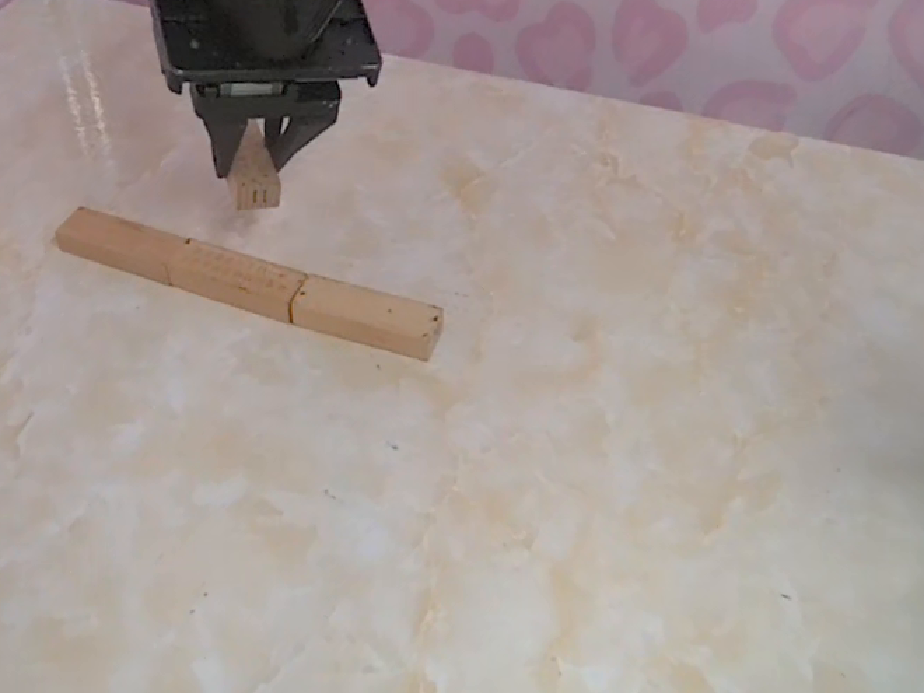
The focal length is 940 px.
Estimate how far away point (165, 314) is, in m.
0.506
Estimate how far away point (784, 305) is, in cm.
49.9
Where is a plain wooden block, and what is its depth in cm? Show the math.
Position in the image: (339, 310)
Edges: (294, 296), (439, 335)
Size in the image = sqrt((439 - 294)^2 + (335 - 296)^2) = 150 px
True size: about 7.8 cm
Depth = focal length * true size / size in the image = 940 * 7.8 / 150 = 48.9 cm
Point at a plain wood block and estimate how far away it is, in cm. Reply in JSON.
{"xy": [217, 275], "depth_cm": 50.4}
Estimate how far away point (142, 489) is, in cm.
42.9
